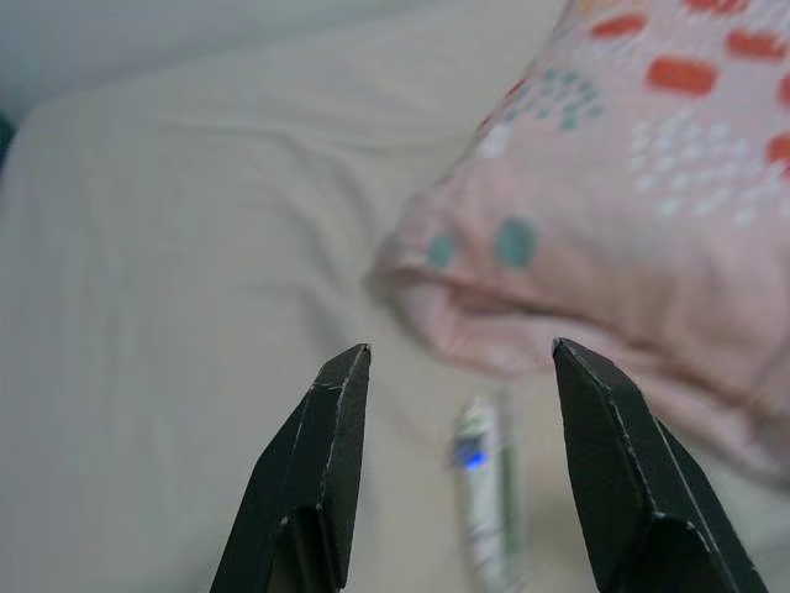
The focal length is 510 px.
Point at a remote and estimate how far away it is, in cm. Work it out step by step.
Location: (484, 496)
Opposite edges: (456, 497), (519, 490)
Size in pixels = √((519 - 456)² + (497 - 490)²) = 63 px
Actual size ≈ 4.7 cm
Distance = focal length · actual size / size in pixels = 510 · 4.7 / 63 = 38.0 cm
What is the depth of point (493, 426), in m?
0.400
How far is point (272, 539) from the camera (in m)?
0.065
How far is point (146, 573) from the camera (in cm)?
36.3
